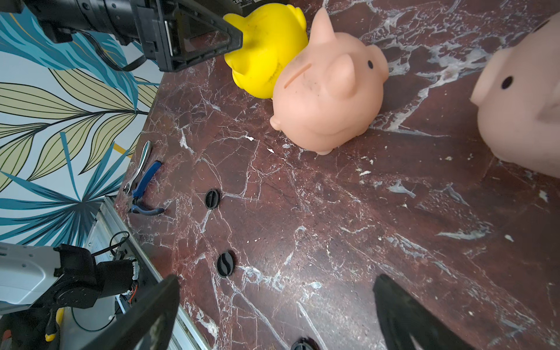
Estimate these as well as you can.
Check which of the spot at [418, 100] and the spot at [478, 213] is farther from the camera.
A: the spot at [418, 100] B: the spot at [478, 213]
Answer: A
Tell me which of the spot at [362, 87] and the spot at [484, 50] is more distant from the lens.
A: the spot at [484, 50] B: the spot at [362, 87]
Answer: A
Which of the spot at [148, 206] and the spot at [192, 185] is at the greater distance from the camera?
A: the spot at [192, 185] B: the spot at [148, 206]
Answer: B
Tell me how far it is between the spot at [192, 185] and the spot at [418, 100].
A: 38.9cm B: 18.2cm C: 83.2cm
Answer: A
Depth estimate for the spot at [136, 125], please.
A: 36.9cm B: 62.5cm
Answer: B
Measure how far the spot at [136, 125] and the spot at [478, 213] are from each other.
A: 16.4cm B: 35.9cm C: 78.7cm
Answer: C
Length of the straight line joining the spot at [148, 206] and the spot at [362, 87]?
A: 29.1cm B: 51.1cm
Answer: B
